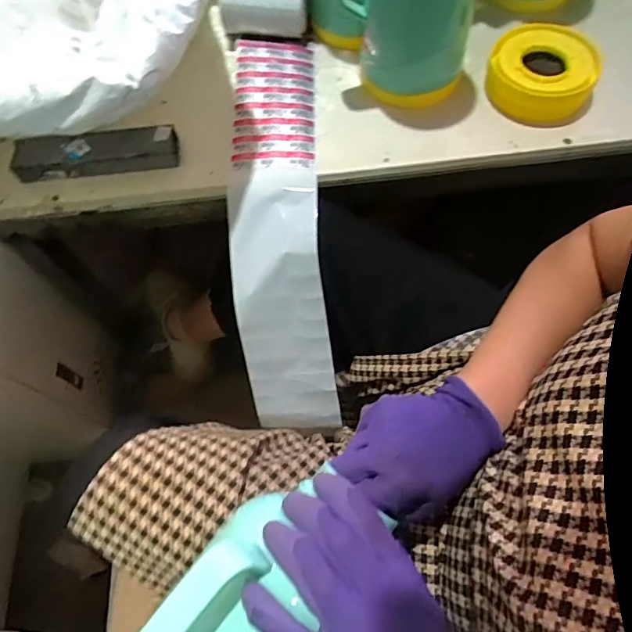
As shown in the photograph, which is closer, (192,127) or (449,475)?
(449,475)

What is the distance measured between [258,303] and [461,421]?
306 millimetres

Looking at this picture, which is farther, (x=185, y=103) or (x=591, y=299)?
(x=185, y=103)

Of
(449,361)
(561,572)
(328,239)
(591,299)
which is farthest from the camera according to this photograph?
(328,239)

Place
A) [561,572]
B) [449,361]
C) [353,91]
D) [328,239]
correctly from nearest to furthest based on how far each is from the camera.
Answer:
[561,572], [449,361], [328,239], [353,91]

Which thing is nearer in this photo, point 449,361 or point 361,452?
point 361,452

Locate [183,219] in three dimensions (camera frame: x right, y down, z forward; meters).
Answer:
(-0.174, -0.127, 0.656)

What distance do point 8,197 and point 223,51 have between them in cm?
35.0

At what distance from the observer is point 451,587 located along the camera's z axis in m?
0.376

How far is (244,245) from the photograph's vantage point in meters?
0.590

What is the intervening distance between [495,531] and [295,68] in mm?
611

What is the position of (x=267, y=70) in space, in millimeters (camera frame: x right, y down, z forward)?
(-64, -329, 668)

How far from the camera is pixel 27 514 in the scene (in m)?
0.988

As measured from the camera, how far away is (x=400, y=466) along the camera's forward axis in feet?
1.165

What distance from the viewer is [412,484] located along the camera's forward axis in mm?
356

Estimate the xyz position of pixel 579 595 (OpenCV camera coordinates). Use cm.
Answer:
(12.9, 13.7, 24.4)

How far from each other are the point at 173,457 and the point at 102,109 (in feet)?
1.018

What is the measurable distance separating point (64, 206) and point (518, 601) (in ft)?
2.018

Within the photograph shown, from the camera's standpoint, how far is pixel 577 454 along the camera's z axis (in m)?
0.278

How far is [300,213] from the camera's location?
58.9 centimetres

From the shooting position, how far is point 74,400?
0.832 meters

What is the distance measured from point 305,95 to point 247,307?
296mm

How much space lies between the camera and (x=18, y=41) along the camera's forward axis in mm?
480
